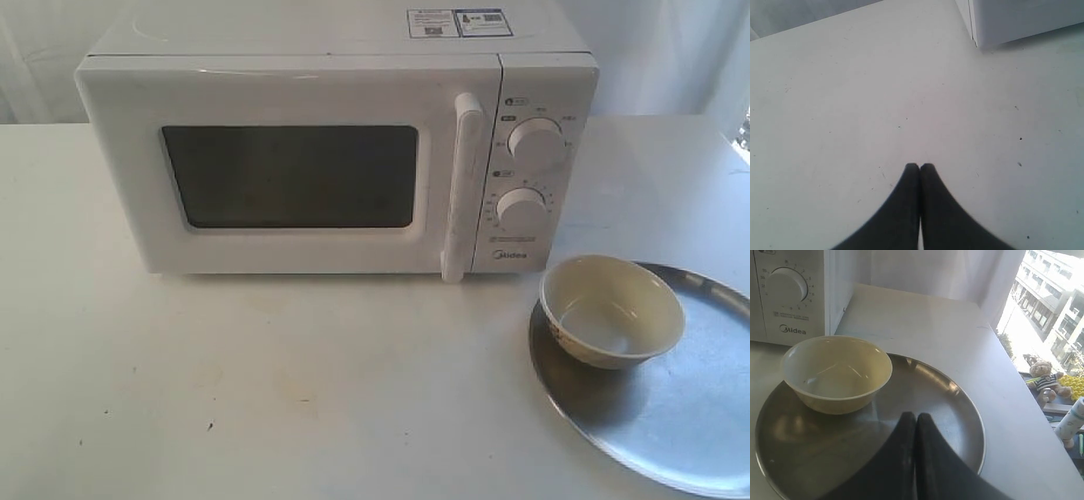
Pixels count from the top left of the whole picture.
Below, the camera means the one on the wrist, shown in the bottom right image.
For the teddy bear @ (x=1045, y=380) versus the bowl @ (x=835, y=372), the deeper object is the teddy bear.
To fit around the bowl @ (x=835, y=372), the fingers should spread 121 millimetres.
